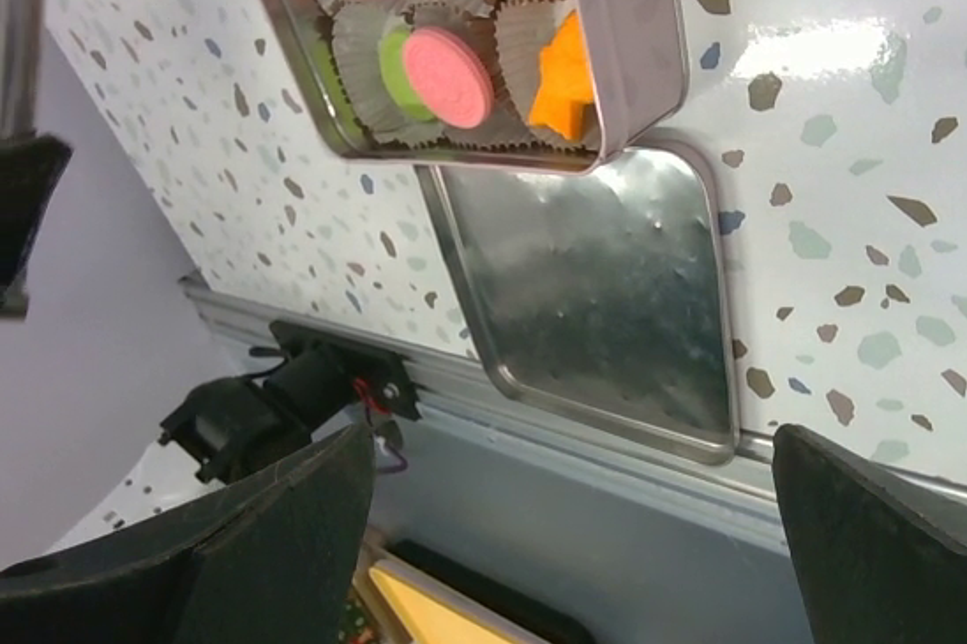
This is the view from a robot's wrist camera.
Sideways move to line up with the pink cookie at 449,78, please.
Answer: 2.1 inches left
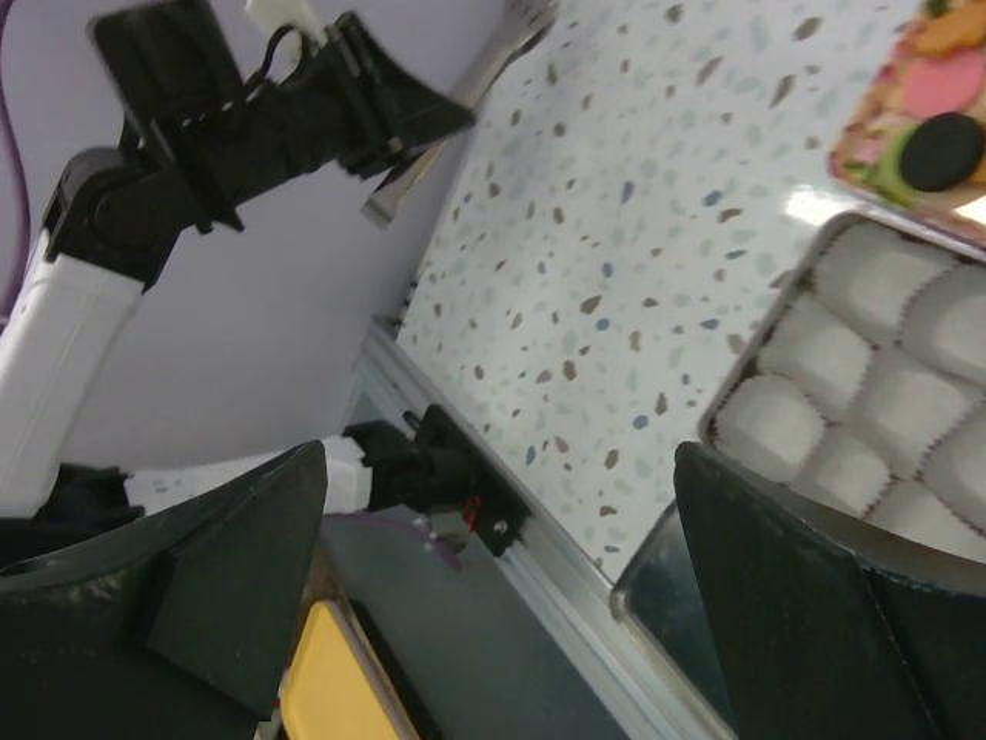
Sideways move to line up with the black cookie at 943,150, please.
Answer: 10.3 inches right
